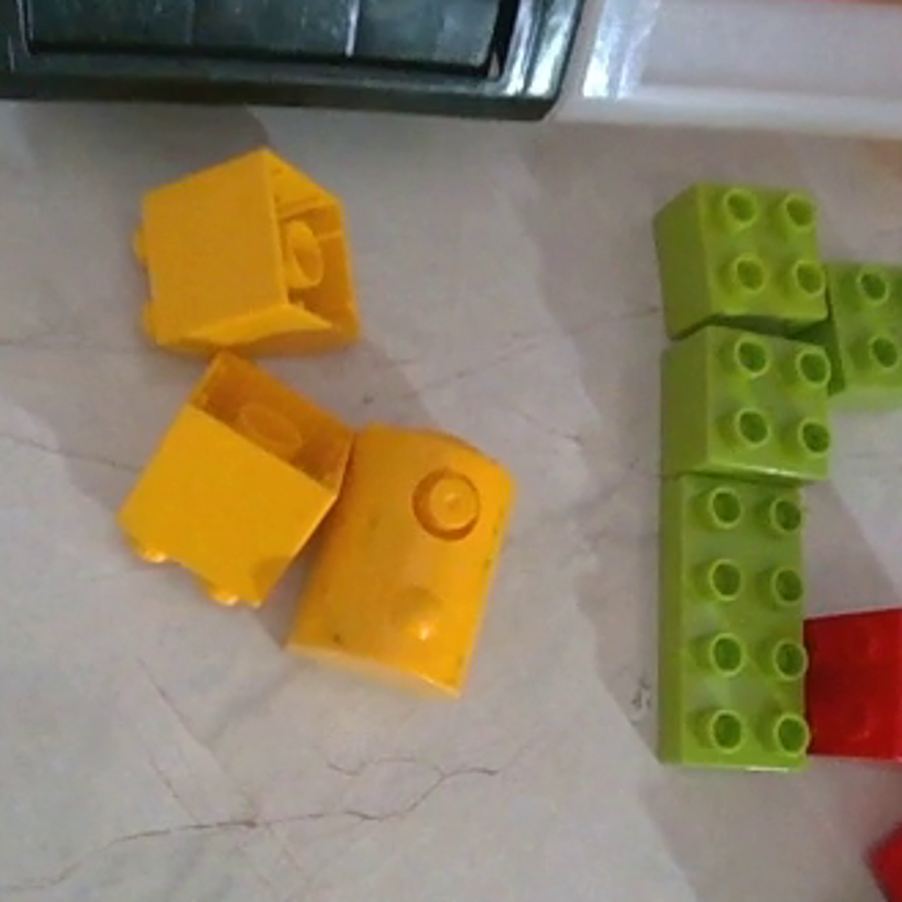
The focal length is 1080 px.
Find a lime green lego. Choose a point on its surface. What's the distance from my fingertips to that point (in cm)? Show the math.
Where the fingertips would meet: at (393, 901), depth ≈ 9.3 cm
Lime green lego: at (733, 662), depth ≈ 23.1 cm
Ahead = object depth − fingertip depth = 23.1 − 9.3 = 13.8 cm
Right of the fingertips ≈ 7.4 cm
Down from the fingertips ≈ 0.1 cm
Distance = √(ahead² + right² + down²) = √(13.8² + 7.4² + 0.1²) = 15.7 cm
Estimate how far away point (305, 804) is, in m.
0.210
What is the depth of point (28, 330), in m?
0.211
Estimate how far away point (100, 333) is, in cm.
21.5
